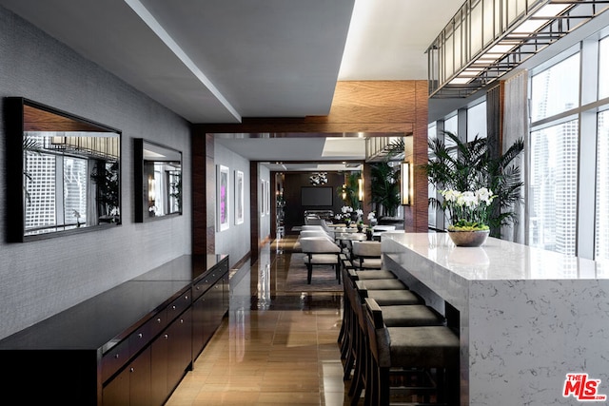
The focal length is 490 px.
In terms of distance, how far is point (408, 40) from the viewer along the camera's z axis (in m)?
4.66

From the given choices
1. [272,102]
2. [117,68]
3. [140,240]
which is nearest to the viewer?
[117,68]

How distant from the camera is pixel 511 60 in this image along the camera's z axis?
386cm

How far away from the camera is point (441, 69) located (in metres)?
4.48

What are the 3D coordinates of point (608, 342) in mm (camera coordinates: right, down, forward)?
(1410, 649, 2285)

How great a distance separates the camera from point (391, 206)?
1284 centimetres

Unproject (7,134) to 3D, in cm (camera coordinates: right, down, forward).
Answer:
(-152, -35, 252)

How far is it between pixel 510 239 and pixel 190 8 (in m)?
5.36

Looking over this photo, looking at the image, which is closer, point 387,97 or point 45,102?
point 45,102

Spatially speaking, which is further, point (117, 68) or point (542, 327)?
point (117, 68)

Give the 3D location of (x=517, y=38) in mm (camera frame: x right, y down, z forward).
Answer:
(1332, -1031, 3088)

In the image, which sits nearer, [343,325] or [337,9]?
[337,9]

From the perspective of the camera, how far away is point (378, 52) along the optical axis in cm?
502

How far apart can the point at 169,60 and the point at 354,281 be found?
1998mm

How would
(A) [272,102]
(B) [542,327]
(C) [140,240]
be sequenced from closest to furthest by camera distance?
1. (B) [542,327]
2. (C) [140,240]
3. (A) [272,102]

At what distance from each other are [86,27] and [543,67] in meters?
5.35

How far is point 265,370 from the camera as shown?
4.05m

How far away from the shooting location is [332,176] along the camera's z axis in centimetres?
2330

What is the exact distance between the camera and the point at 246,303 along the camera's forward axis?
21.1 ft

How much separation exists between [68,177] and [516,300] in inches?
103

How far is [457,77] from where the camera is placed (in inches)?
158

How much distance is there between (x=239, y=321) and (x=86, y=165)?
2.86 metres

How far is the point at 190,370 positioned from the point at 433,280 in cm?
221
